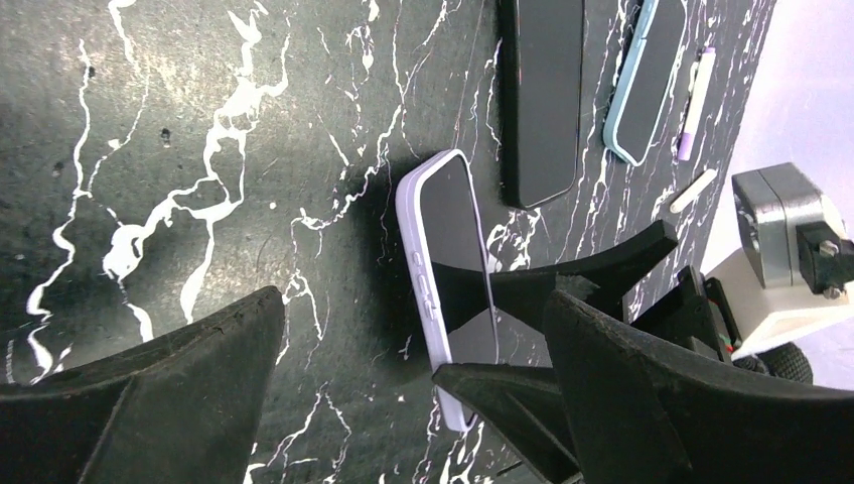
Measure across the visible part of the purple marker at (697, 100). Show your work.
Real size ~ 12.5 cm
Edges: (683, 160), (710, 48)
Apparent size = sqrt((710 - 683)**2 + (160 - 48)**2) = 115 px
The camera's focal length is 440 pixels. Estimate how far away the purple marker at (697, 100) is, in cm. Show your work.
Depth = focal length * real size / apparent size = 440 * 12.5 / 115 = 47.8 cm
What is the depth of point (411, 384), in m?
0.278
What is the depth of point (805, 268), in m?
0.166
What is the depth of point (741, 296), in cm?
19.2
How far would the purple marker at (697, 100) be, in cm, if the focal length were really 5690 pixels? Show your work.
Depth = focal length * real size / apparent size = 5690 * 12.5 / 115 = 618.5 cm
